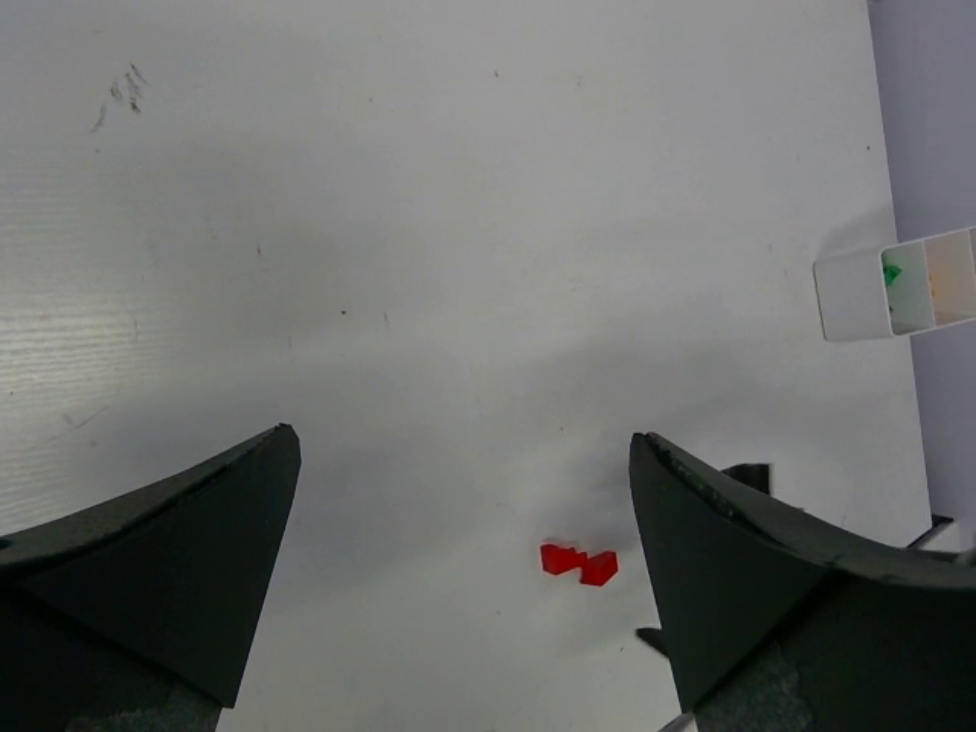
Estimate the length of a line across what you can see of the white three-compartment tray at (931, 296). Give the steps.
Actual span ~ 9.7 cm
Edge pixels: (892, 245), (910, 334)
Span in the image = sqrt((910 - 892)**2 + (334 - 245)**2) = 91 px
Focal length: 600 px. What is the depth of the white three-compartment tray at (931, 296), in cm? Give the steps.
Distance = focal length * actual span / span in the image = 600 * 9.7 / 91 = 64.0 cm
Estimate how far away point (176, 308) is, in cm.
32.2
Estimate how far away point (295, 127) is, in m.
0.360
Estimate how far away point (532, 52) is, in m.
0.457
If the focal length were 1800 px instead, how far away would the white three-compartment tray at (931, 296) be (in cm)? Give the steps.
Distance = focal length * actual span / span in the image = 1800 * 9.7 / 91 = 191.9 cm
